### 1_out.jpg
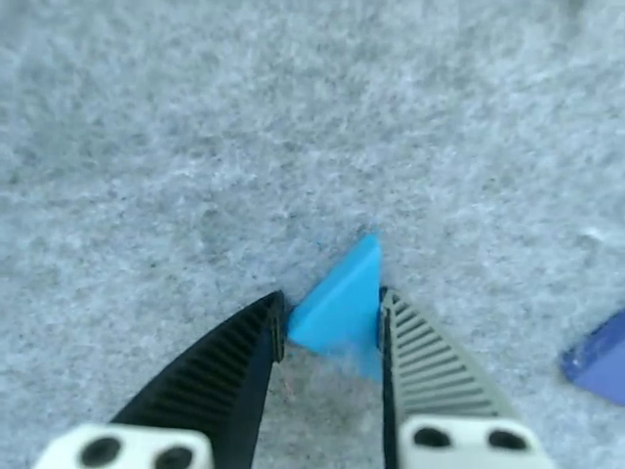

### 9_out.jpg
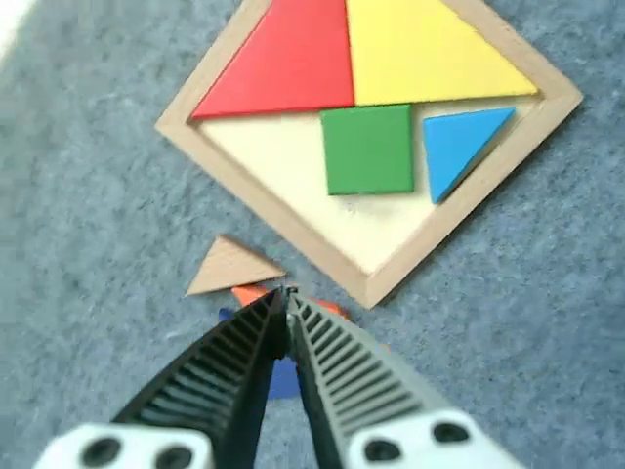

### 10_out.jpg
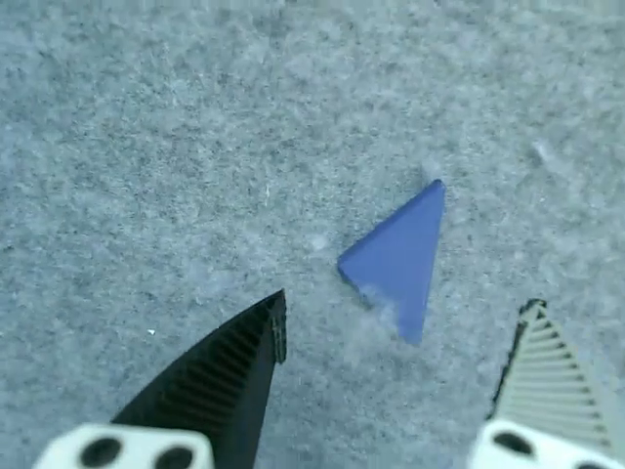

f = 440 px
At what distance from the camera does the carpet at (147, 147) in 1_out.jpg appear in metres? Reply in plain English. Roughly 0.131 m from the viewpoint.
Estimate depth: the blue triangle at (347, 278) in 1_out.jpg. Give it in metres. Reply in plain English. It's roughly 0.127 m from the lens.
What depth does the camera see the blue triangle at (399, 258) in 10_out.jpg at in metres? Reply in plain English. The depth is 0.164 m.
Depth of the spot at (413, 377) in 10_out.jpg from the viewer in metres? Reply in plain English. It's about 0.188 m away.
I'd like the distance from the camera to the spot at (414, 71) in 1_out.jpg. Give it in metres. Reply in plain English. 0.120 m, roughly.
